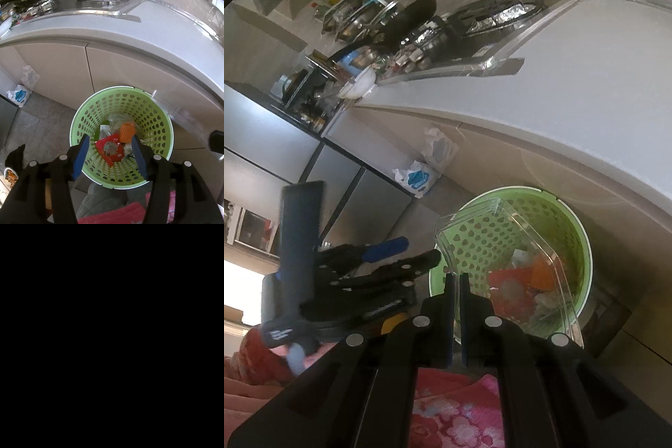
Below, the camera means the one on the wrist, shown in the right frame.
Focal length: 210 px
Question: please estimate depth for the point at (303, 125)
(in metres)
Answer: 0.967 m.

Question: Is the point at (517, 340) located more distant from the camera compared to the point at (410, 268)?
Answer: No.

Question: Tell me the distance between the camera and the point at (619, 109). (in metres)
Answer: 0.113 m.

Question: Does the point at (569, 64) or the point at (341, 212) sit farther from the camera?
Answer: The point at (341, 212).

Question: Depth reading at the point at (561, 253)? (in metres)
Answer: 0.394 m.

